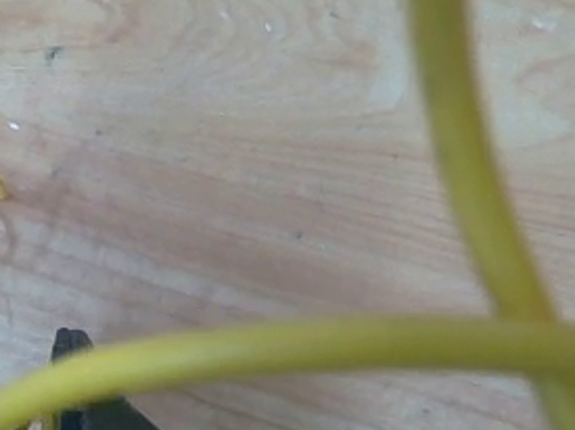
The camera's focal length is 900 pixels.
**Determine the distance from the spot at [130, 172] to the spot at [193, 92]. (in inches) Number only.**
0.8

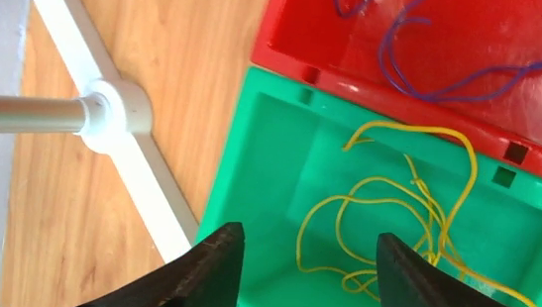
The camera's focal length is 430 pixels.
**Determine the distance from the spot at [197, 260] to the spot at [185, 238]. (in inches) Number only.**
8.4

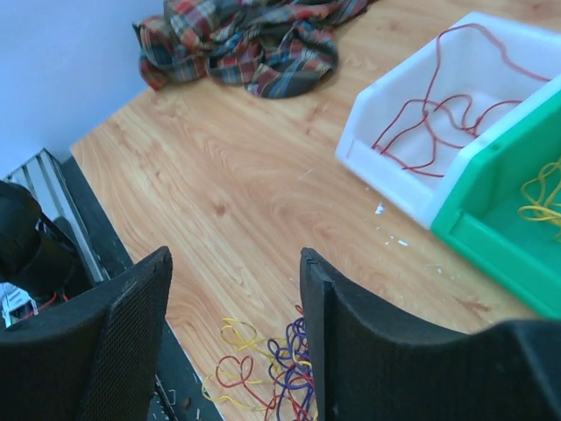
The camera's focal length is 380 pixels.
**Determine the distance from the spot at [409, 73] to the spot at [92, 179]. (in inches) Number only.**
17.6

